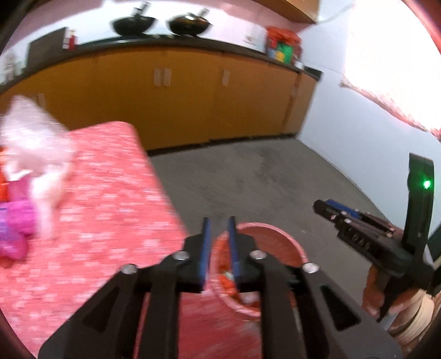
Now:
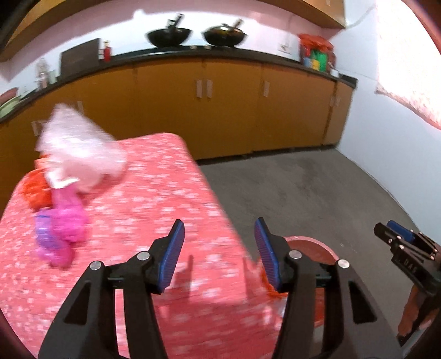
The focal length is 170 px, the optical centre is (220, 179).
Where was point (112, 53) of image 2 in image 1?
[77, 42]
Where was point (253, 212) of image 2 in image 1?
[210, 200]
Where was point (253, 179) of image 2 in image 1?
[210, 167]
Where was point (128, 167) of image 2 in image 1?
[77, 156]
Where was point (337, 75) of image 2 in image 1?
[301, 67]
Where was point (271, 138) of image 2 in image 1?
[229, 127]
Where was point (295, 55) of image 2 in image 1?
[260, 46]
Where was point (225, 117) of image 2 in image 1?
[182, 106]
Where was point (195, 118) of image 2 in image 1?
[152, 106]
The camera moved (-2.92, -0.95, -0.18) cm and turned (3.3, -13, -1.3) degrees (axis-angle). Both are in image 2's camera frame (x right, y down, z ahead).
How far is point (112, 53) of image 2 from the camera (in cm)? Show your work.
Match in image 1: (77, 42)
Lens distortion: too large to triangulate
Depth ≈ 87.5 cm
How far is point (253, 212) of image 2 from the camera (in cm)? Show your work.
Match in image 1: (210, 200)
Lens distortion: small
Without the rotation = (210, 200) rotated by (-3.3, 13, 1.3) degrees = (248, 211)
Parallax in x = 248 - 253 = -5 px, too small to triangulate
Depth ≈ 88.1 cm
